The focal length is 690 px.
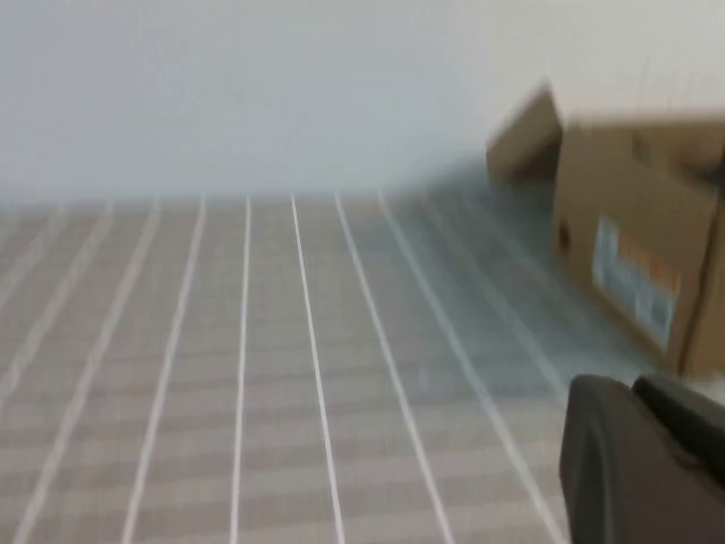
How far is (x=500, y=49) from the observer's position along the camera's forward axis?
0.718 meters

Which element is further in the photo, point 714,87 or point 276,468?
point 714,87

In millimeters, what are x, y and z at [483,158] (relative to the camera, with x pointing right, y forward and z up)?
(140, 774, 145)

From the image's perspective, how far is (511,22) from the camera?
0.706m

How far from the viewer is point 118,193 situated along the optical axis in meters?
0.735

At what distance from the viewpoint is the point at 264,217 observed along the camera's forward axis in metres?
0.716

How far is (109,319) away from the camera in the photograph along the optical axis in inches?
20.45

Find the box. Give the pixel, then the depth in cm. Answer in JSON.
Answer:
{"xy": [634, 227], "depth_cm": 45.4}

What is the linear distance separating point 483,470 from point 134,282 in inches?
13.76

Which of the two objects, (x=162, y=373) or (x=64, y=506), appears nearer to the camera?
(x=64, y=506)

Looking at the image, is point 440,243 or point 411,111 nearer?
point 440,243

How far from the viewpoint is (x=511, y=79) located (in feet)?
2.413

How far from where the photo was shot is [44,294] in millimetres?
559

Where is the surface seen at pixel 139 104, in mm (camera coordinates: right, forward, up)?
(-219, 693, 183)

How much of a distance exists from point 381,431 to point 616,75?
545 mm

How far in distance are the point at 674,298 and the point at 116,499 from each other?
1.089 ft

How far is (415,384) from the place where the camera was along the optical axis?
430 mm

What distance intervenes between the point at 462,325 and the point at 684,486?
42.3 centimetres
